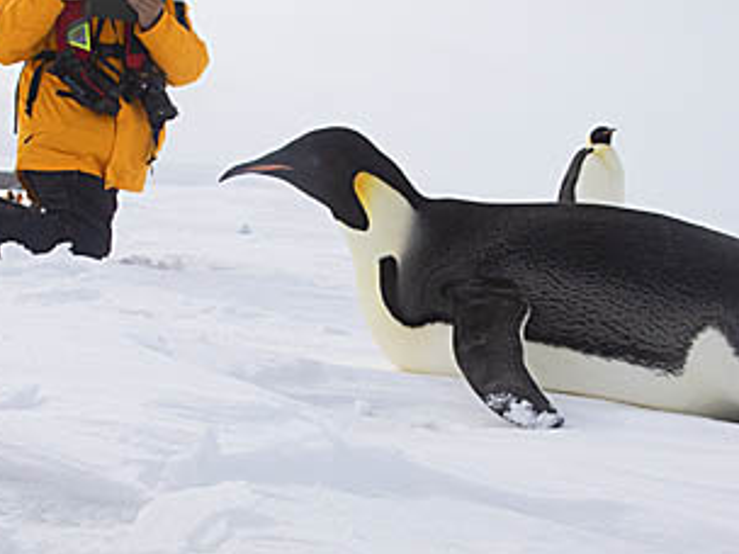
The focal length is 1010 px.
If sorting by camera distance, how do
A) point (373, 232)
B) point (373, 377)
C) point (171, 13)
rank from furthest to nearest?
point (171, 13) → point (373, 232) → point (373, 377)

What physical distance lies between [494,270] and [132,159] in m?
2.54

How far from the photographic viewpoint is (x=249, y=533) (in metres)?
1.18

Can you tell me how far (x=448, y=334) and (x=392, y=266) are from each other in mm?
298

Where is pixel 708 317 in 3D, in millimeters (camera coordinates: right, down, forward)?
(775, 92, 2309)

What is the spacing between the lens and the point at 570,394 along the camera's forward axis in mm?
2465

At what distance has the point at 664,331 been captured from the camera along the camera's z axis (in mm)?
2328

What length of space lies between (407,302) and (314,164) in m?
0.52

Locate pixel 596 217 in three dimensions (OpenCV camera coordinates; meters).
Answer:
(0.58, -0.15, 2.57)

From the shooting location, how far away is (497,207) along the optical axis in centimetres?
273

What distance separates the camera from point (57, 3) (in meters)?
4.19

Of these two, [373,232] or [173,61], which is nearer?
[373,232]

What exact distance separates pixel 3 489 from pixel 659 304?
5.11ft

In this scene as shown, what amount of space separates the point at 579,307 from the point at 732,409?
1.36ft

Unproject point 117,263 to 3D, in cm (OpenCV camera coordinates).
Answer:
(-103, -5, 416)

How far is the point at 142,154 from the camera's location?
4657 mm

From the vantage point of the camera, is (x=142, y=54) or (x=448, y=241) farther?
(x=142, y=54)

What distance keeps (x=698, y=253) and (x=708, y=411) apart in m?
0.38

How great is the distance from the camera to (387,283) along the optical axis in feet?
8.78

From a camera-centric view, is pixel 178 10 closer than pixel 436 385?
No

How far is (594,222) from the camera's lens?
2547mm

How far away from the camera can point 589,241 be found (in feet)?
8.17

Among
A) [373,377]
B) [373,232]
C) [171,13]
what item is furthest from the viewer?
[171,13]
